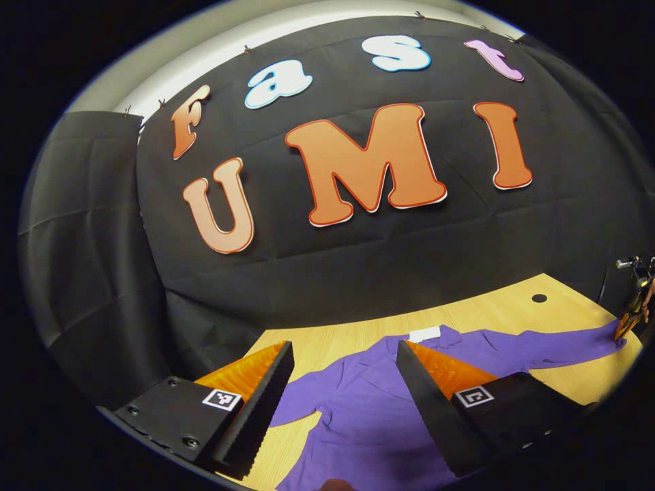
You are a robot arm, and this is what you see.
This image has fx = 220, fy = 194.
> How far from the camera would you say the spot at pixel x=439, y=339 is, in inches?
Approx. 19.1 inches
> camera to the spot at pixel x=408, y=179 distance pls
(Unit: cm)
Approx. 52.6 centimeters
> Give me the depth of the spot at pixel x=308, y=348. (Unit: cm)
Approx. 64.5 centimeters
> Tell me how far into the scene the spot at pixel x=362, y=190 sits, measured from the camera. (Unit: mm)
Approx. 564 millimeters
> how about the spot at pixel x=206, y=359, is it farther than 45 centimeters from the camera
Yes
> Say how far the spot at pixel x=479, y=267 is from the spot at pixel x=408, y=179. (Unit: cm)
Approx. 39.8 centimeters
